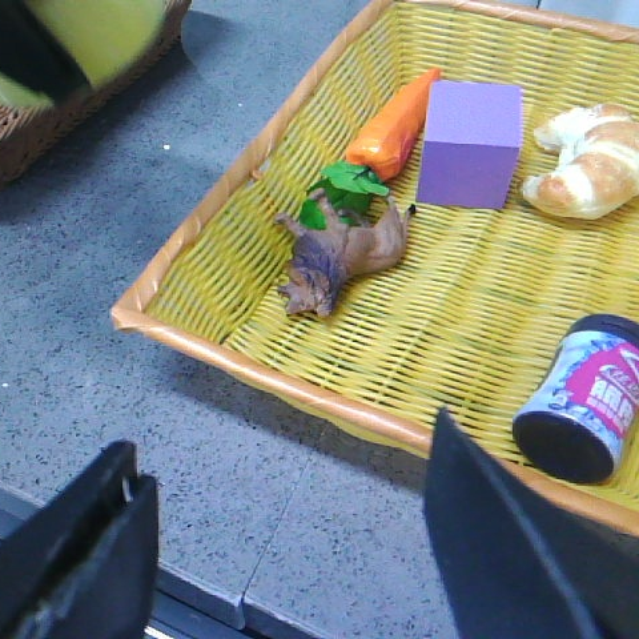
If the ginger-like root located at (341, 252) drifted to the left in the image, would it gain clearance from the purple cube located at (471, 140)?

yes

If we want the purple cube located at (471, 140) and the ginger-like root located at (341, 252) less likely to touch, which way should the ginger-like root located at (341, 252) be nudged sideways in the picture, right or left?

left

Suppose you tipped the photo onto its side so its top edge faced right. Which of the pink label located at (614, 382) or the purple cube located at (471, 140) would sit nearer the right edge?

the purple cube

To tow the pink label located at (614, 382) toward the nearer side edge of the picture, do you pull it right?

yes

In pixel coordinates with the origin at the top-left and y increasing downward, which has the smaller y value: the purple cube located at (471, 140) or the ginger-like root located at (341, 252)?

the purple cube

